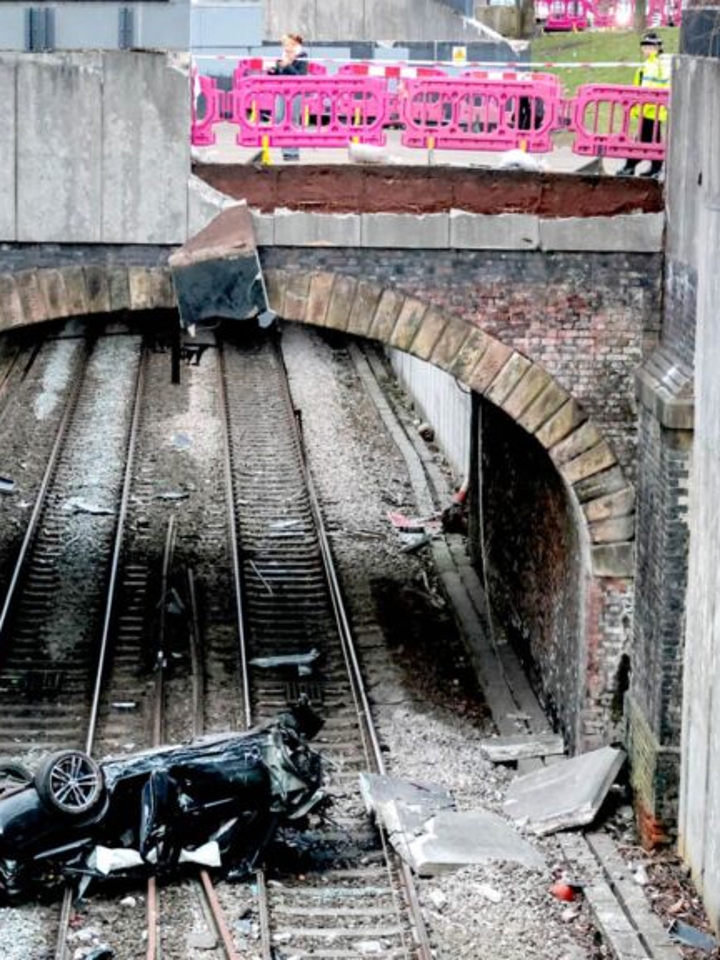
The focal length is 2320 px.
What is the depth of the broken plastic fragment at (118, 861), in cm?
1511.7
